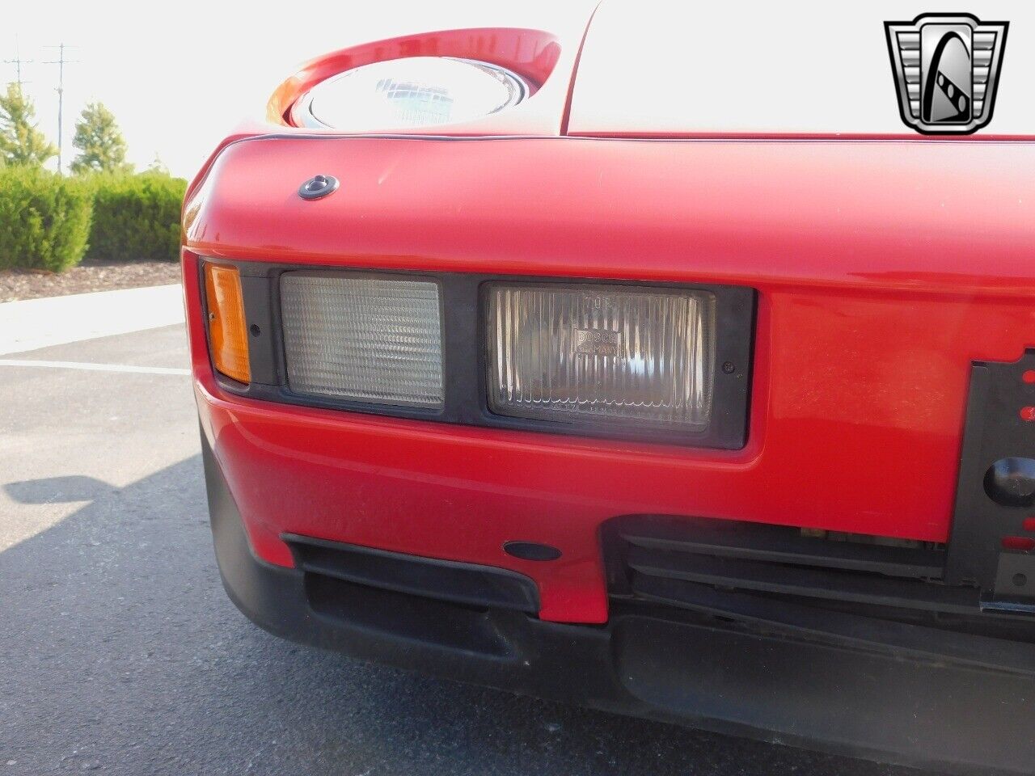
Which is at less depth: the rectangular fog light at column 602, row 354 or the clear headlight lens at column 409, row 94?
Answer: rectangular fog light
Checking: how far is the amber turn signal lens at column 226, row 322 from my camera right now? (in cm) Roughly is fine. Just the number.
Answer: 100
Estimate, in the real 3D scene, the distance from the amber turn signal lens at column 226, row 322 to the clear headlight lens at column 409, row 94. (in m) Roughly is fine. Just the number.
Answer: 0.22
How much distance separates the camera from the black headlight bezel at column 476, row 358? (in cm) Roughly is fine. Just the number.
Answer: 92
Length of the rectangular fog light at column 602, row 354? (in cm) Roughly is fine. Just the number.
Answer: 15
